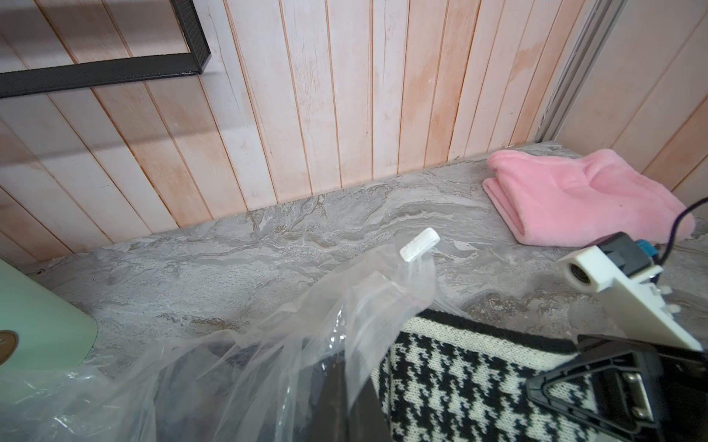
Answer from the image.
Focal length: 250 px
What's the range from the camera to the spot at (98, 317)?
approximately 13.7 in
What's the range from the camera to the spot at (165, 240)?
approximately 17.5 in
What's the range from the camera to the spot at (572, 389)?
approximately 7.6 in
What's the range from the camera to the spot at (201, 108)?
approximately 15.4 in
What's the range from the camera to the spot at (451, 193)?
approximately 19.3 in
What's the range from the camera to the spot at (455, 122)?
approximately 21.5 in
